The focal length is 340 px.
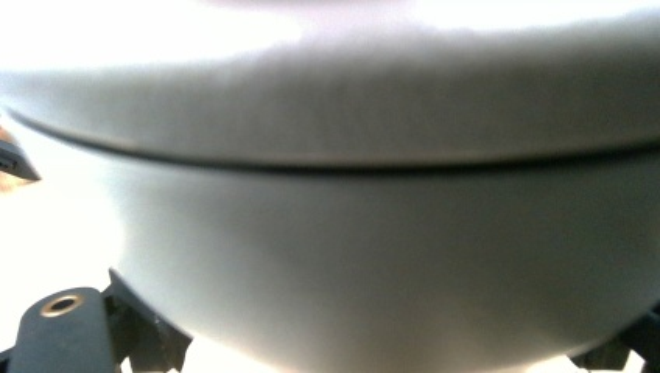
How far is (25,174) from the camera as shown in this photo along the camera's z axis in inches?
10.56

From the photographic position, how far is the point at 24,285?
195mm

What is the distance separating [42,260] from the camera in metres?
0.209

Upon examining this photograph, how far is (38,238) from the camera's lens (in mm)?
225

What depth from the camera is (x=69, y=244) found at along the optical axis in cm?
21.8
